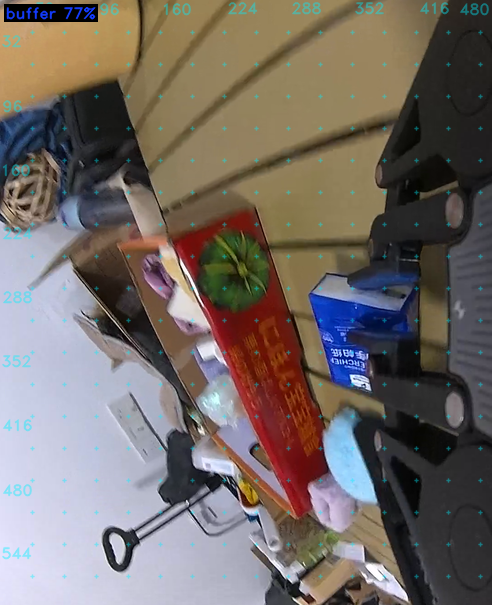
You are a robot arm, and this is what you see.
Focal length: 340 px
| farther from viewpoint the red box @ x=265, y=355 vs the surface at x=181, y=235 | The red box @ x=265, y=355 |
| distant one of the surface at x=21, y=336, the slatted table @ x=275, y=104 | The surface at x=21, y=336 |
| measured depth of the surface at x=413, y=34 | 9.1 centimeters |
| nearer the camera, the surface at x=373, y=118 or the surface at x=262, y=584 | The surface at x=373, y=118 |
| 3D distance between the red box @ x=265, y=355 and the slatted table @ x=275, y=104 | 18.0 centimeters |
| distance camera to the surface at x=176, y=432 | 91.1 centimeters |
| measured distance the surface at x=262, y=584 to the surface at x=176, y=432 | 122.2 centimeters |
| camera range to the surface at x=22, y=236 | 79.4 centimeters |
